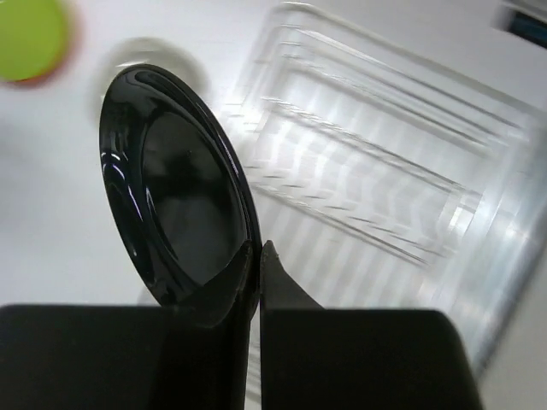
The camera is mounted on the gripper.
what is distance of the spot at pixel column 150, row 288 to the camera
No need to be exact. Say it as you would aloud.
=> Twenty-two centimetres.
What's the extra depth of the spot at pixel column 466, row 221 beyond the black plate seen at column 175, row 192? No need to be exact. Say it as you would aloud.
=> Twenty-six centimetres.
am i right that the spot at pixel column 210, row 298 is further from camera than the spot at pixel column 58, row 189
=> No.
the depth at the spot at pixel column 356, row 301? No need to be exact. Say it as you would aloud.
=> Forty-five centimetres.
Need depth of the spot at pixel column 468, row 35 from the camera. No need to be exact. Say it as you would aloud.
=> Forty-five centimetres.
So how far away from us is the spot at pixel column 324, row 202 in this picture? No need to be exact. Say it as you would aloud.
=> Forty-six centimetres.
How far is it from the spot at pixel column 324, row 202 over to the black plate seen at column 175, row 192? No need to be exact. Say it as you would aloud.
=> Twenty-nine centimetres.
